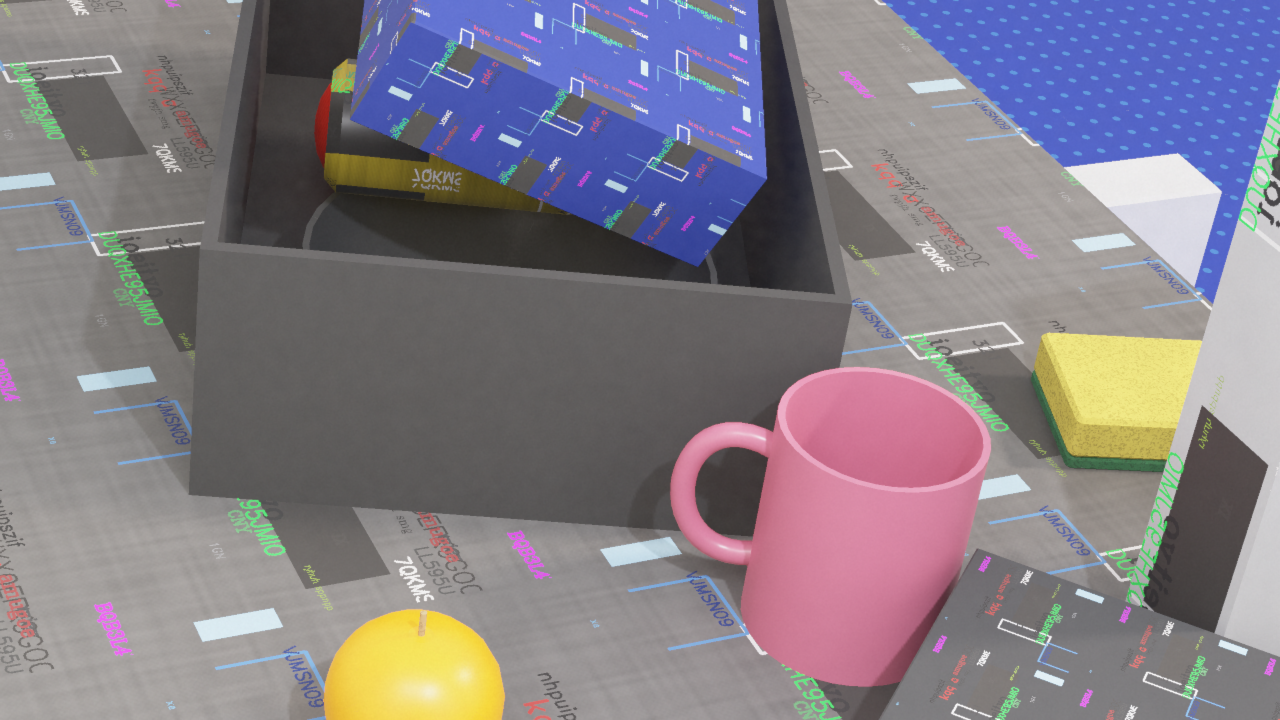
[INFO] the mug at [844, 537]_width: 120mm.
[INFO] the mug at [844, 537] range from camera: 1005mm.
